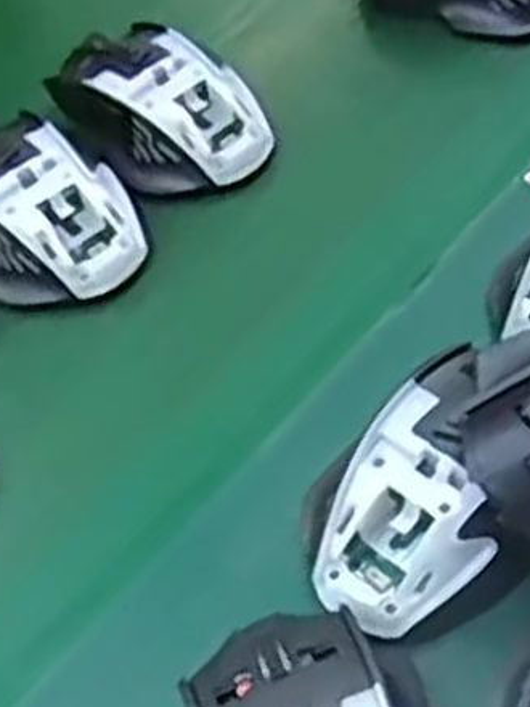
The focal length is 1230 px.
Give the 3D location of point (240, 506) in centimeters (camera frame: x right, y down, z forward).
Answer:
(-0.9, 5.7, 46.1)

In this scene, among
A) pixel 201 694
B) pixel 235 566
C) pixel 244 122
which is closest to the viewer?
pixel 201 694

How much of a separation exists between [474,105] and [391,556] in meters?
0.288

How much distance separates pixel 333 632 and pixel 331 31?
0.386 metres

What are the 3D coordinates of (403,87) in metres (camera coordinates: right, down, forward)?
(0.069, -0.132, 0.609)

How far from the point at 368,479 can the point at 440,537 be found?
0.104 feet

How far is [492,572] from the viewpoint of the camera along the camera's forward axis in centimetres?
39.9

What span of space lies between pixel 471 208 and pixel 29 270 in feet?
0.625

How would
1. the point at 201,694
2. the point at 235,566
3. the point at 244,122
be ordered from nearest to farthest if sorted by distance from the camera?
the point at 201,694 < the point at 235,566 < the point at 244,122

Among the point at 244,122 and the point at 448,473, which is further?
the point at 244,122

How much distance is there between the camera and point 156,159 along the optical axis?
0.561 m

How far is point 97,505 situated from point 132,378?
0.057 metres

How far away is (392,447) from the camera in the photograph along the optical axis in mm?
412

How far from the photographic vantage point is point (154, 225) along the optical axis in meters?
0.550

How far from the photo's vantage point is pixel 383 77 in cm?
61.1

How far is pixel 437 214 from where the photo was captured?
536 mm

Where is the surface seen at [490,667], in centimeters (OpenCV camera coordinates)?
(7.3, 10.2, 39.2)

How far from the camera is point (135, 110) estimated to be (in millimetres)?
554

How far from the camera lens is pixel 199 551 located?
0.453 m

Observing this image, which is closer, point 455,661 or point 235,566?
point 455,661

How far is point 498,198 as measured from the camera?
524mm

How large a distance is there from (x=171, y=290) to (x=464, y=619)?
201mm
